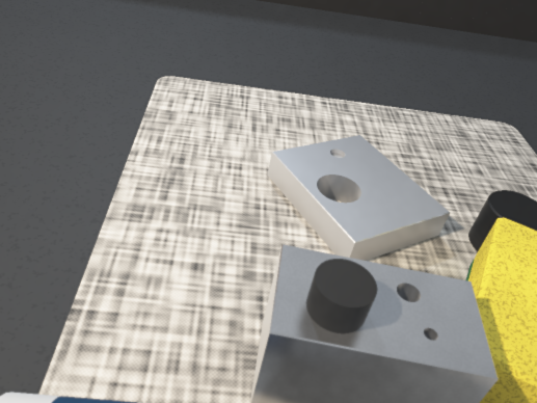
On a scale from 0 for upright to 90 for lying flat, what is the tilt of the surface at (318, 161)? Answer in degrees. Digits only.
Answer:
90
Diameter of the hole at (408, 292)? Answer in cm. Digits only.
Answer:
1
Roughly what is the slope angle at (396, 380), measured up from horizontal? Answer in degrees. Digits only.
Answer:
90
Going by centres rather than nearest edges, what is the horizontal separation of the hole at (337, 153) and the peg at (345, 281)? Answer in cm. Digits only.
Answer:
16
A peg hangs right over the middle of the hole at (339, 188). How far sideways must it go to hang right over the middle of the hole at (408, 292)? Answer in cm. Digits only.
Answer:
11
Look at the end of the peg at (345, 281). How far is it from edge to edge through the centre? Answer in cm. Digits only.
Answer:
2
